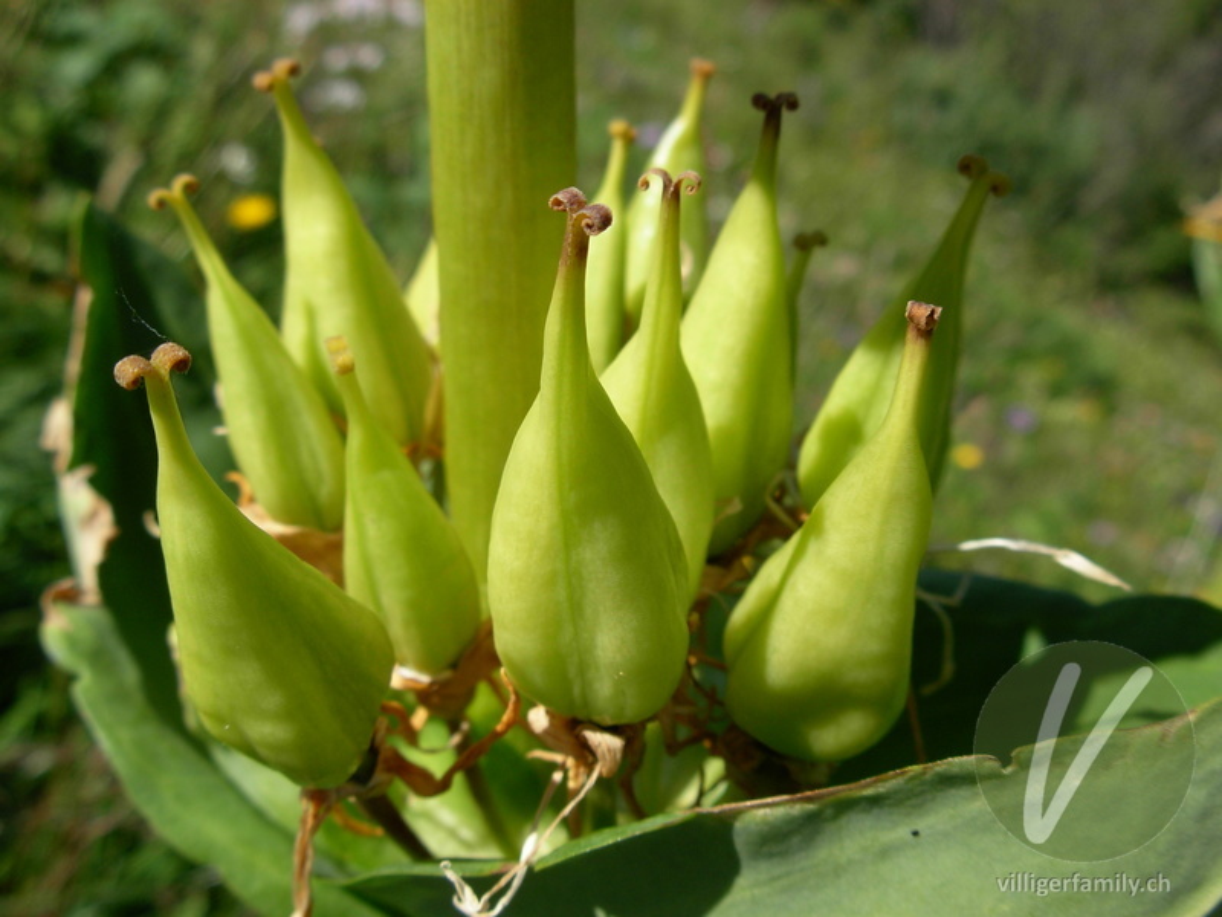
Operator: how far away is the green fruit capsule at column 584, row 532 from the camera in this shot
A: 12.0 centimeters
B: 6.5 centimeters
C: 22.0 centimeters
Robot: A: 12.0 centimeters
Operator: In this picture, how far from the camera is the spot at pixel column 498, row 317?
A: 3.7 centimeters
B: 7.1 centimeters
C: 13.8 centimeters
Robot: C: 13.8 centimeters
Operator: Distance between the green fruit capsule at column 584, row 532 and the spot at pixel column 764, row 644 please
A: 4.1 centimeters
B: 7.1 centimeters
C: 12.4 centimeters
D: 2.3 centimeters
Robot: D: 2.3 centimeters
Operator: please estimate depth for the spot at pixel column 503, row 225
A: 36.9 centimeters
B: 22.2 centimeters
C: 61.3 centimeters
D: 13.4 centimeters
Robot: D: 13.4 centimeters
